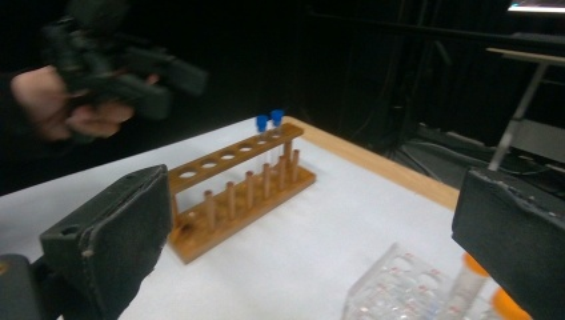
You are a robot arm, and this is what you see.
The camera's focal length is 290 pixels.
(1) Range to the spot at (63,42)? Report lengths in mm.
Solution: Approx. 241 mm
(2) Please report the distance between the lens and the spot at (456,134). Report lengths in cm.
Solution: Approx. 204.9 cm
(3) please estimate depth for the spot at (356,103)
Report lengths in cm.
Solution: Approx. 162.8 cm
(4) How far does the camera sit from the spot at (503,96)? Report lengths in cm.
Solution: Approx. 179.0 cm
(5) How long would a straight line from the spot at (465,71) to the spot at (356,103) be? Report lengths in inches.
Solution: Approx. 33.8 in
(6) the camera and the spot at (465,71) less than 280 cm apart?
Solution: Yes
